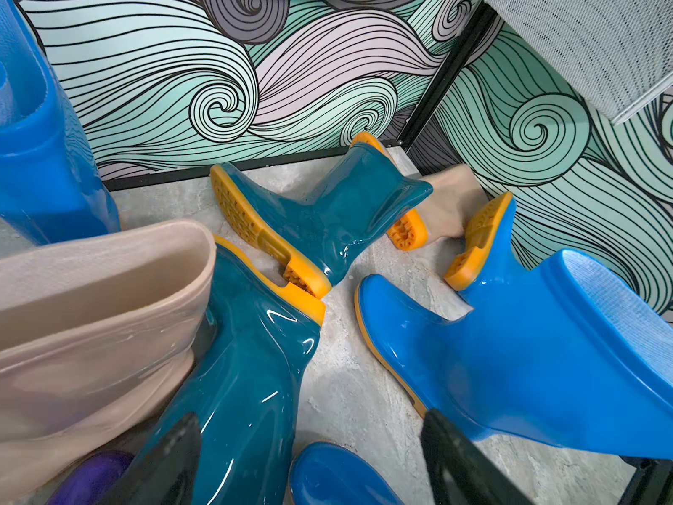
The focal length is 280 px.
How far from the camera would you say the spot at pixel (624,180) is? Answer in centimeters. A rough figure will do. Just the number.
50
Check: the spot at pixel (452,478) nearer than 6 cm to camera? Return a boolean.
false
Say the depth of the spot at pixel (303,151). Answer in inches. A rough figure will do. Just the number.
25
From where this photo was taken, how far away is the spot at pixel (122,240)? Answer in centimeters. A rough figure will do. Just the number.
12
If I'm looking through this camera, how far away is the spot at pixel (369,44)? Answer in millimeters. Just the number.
507
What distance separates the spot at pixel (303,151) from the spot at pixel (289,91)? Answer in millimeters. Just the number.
143
